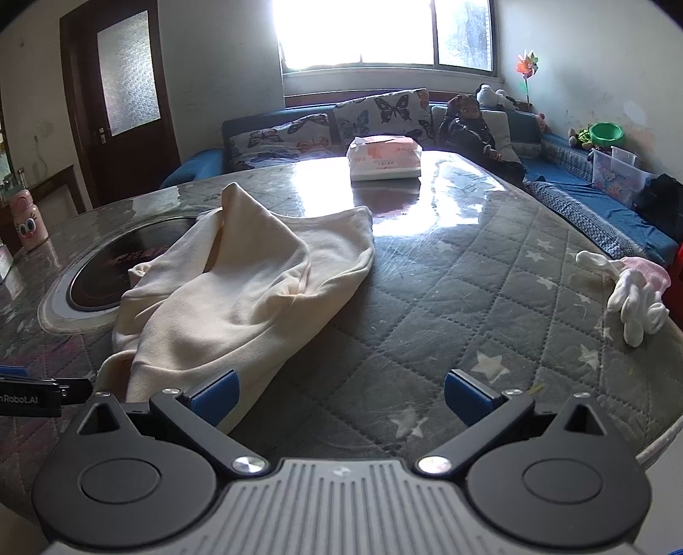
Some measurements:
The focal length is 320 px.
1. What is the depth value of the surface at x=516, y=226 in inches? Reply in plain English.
I'd estimate 13.6 inches.
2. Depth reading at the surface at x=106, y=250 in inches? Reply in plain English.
16.0 inches, roughly.
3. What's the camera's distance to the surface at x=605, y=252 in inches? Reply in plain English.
It's 39.5 inches away.
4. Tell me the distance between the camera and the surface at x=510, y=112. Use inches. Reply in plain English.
That's 70.1 inches.
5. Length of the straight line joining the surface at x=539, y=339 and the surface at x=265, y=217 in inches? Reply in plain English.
~11.1 inches
